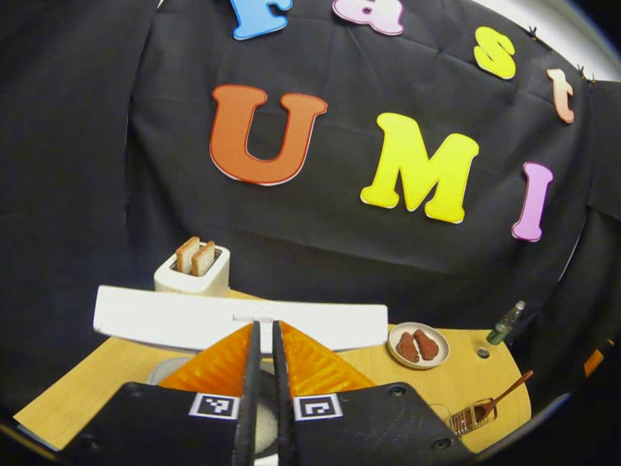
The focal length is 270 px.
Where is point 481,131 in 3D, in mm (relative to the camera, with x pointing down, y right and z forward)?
(-326, 539, 634)

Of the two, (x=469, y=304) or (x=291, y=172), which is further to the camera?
(x=469, y=304)

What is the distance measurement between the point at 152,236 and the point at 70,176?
35.4 centimetres

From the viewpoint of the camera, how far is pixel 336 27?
0.536 metres

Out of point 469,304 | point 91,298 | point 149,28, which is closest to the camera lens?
point 149,28

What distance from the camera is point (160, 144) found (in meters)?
0.624

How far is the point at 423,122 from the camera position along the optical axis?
0.640 meters

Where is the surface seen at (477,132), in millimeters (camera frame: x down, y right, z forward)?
(-322, 522, 637)

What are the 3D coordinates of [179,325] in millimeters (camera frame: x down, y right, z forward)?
(67, -77, 139)

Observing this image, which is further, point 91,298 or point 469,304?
point 469,304

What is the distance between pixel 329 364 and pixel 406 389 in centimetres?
4.0

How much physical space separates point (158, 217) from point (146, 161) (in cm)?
20.5

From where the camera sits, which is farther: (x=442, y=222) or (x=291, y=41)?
(x=442, y=222)

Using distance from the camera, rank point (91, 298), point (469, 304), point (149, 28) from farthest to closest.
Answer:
point (469, 304), point (91, 298), point (149, 28)

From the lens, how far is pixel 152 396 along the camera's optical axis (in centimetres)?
5.9

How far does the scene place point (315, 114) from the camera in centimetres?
63.5

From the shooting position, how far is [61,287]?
19.66 inches

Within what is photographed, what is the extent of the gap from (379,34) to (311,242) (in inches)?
28.58

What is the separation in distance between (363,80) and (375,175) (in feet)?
1.000

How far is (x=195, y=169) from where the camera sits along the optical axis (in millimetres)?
664

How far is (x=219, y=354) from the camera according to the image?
0.105 m

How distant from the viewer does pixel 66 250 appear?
19.62 inches

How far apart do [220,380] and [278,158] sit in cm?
65.5
